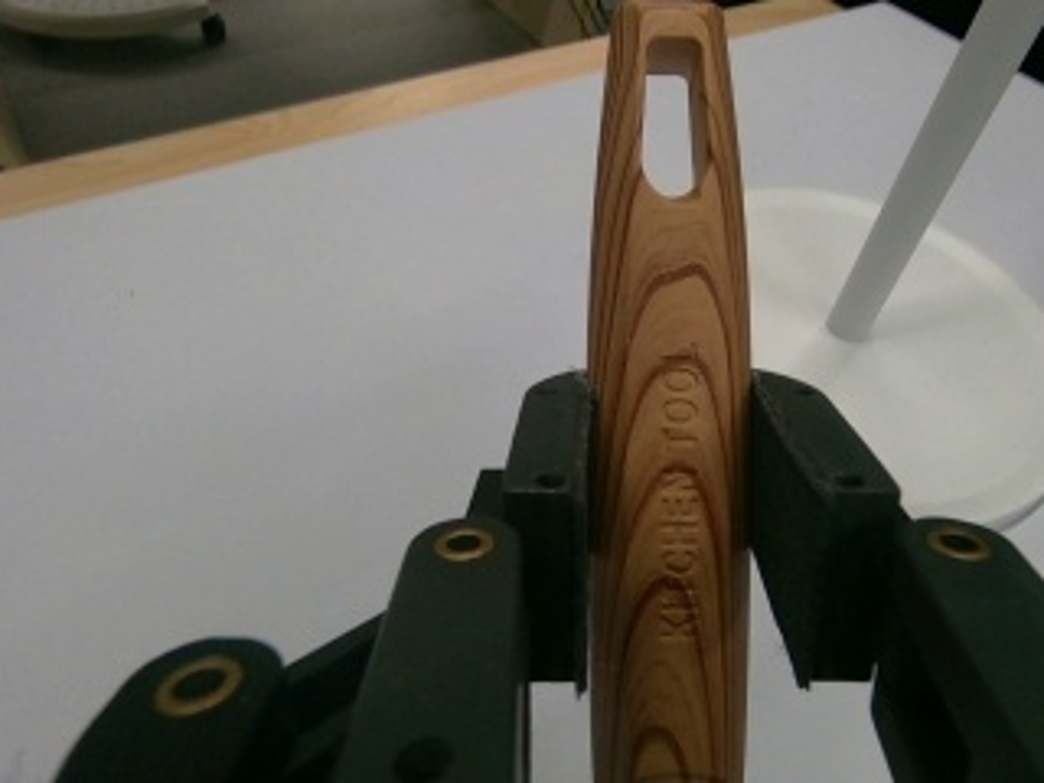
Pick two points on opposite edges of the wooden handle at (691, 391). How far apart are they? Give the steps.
Real size ≈ 2.1 cm
Edges: (598, 391), (748, 391)
Size in the image = 748 − 598 = 150 px
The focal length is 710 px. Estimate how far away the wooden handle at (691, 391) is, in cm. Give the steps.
Depth = focal length × real size / size in the image = 710 × 2.1 / 150 = 9.9 cm
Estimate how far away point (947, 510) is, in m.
0.268
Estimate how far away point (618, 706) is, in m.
0.095
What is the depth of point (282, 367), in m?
0.289
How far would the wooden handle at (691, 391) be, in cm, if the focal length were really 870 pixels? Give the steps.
Depth = focal length × real size / size in the image = 870 × 2.1 / 150 = 12.2 cm
